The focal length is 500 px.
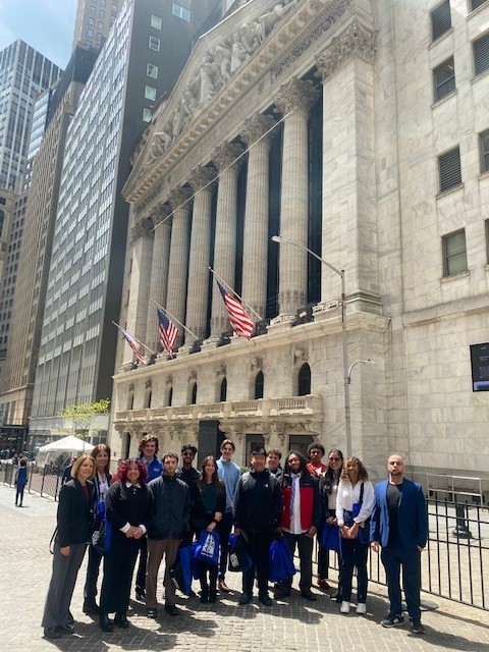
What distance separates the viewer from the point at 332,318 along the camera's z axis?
24.5 meters

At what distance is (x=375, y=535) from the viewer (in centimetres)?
739

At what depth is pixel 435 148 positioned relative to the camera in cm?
2334

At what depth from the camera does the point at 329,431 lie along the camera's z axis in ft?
78.7

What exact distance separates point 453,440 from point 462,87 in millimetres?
15585

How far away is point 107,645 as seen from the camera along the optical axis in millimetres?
6336

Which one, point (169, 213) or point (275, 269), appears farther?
point (169, 213)

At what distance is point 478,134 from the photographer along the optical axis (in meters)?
21.5

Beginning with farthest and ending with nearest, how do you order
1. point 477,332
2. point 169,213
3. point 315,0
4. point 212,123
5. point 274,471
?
point 169,213 > point 212,123 > point 315,0 > point 477,332 > point 274,471

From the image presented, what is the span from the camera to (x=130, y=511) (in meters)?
7.20

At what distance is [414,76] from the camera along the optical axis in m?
25.2

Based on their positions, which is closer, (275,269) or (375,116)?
(375,116)

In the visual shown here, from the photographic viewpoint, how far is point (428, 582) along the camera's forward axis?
30.9ft

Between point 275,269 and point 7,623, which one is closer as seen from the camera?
point 7,623

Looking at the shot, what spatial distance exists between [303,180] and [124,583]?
26.8 meters

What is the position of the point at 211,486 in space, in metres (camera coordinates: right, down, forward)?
(-0.56, 2.72, 8.54)

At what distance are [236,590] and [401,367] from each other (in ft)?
52.8

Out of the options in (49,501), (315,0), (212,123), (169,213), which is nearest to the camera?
(49,501)

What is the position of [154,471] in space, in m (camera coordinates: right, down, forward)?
(-1.72, 2.77, 9.59)

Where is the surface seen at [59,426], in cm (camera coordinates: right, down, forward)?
(-2438, 1323, 6631)

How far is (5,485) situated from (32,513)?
17.8 metres

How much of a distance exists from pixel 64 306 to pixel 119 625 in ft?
242

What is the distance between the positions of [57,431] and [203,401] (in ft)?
122
